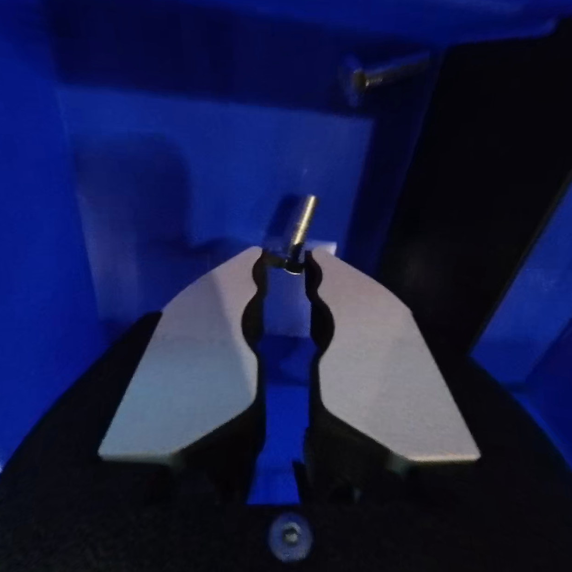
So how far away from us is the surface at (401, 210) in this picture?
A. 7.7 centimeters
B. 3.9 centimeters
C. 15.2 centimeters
C

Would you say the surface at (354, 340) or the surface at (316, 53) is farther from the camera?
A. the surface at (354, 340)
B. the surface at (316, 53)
B

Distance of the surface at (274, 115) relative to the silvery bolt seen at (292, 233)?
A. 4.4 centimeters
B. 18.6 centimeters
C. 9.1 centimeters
A

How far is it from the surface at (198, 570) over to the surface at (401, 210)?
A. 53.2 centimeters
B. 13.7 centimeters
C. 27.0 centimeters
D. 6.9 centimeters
B

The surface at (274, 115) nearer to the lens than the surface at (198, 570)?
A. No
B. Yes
A

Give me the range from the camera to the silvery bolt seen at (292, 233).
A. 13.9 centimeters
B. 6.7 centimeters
A

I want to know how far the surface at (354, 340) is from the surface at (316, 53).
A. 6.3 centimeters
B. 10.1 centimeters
B

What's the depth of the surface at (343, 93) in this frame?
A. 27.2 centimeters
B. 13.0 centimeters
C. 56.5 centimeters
B

